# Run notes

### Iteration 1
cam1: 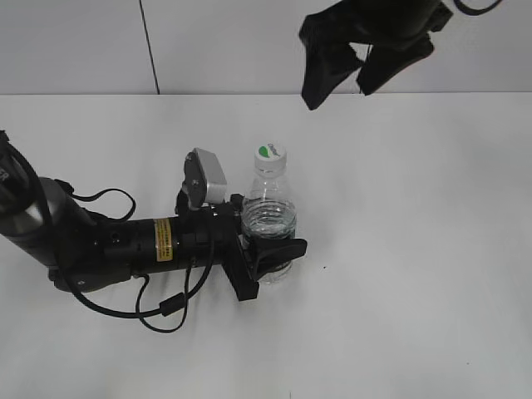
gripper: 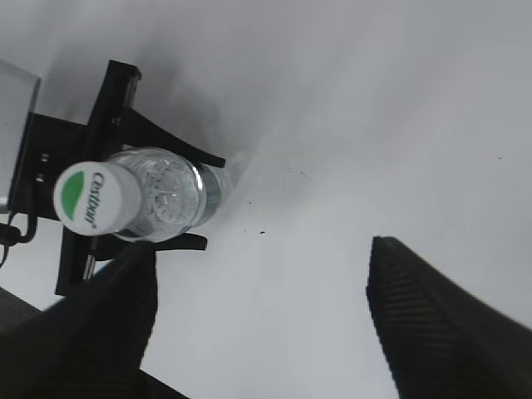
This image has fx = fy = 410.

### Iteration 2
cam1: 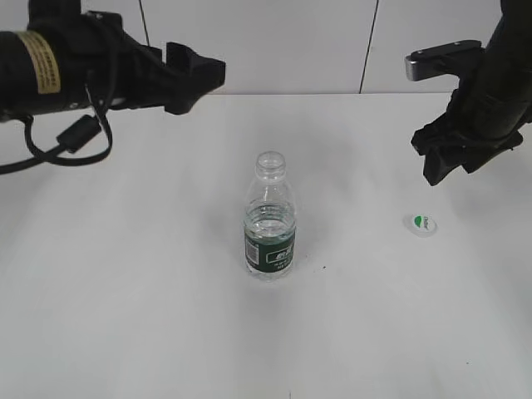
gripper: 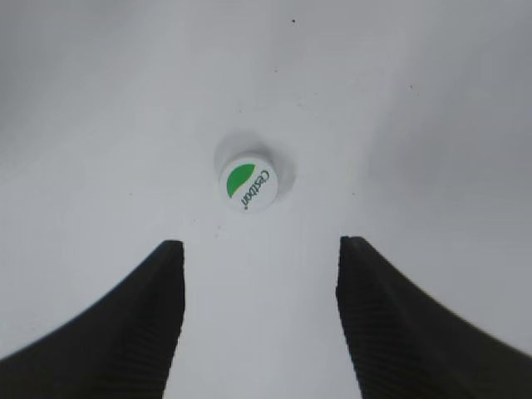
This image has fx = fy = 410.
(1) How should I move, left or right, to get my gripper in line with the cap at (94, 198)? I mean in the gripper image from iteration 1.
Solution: Left.
